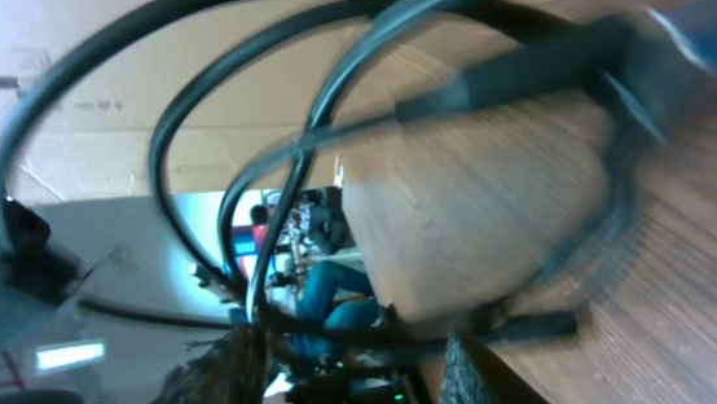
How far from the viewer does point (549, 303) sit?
26.1cm

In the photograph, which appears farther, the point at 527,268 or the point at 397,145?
the point at 397,145

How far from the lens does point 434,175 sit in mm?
421

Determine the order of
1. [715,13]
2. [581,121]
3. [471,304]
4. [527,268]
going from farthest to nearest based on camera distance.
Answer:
1. [471,304]
2. [527,268]
3. [581,121]
4. [715,13]

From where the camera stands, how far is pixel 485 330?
1.112ft

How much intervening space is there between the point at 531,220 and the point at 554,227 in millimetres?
22

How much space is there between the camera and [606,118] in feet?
0.669

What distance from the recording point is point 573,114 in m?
0.225

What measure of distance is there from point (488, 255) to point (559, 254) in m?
0.084

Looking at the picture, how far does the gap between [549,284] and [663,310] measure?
0.077 meters

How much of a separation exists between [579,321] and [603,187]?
0.079m

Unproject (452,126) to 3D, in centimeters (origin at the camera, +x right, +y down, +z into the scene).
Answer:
(8.4, -6.7, 37.2)

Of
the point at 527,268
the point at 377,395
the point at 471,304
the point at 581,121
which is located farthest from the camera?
the point at 377,395

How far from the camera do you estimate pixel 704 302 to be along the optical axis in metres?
0.166

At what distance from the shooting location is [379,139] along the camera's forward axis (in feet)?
1.974

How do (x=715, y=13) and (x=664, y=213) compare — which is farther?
(x=664, y=213)

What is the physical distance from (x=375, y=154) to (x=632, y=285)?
45.8 centimetres

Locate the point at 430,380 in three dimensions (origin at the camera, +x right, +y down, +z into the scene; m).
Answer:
(0.081, 0.201, 0.479)

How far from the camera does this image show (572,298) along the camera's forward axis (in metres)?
0.239

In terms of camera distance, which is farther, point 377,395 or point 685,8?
point 377,395

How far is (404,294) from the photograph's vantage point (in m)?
0.548

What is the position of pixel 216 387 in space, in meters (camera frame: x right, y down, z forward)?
(-0.022, 0.029, 0.066)

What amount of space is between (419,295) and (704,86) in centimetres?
37.3
